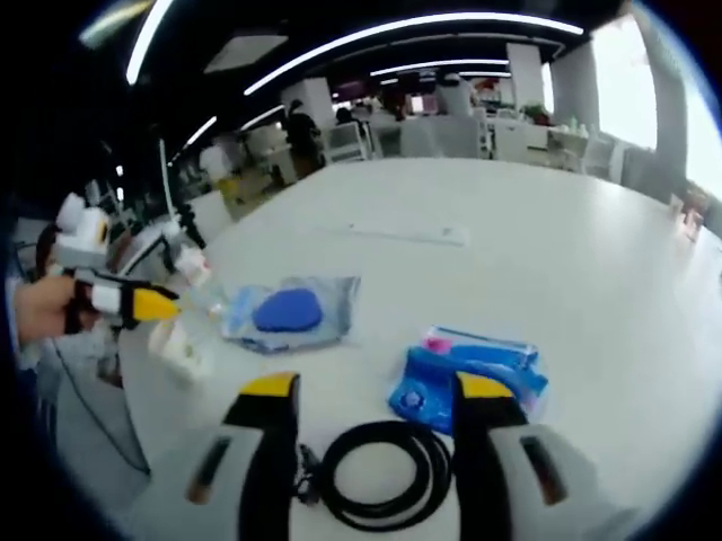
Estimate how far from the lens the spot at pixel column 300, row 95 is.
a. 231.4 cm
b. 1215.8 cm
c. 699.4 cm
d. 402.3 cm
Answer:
d
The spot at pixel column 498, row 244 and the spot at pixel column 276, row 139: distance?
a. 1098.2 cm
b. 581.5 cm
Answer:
b
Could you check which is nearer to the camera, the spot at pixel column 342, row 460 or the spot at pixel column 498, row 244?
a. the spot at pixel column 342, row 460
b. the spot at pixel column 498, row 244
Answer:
a
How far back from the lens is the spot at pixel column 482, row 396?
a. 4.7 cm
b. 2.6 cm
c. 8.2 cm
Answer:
c
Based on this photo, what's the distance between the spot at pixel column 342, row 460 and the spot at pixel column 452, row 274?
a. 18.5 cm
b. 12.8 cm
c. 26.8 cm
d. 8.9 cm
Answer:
c
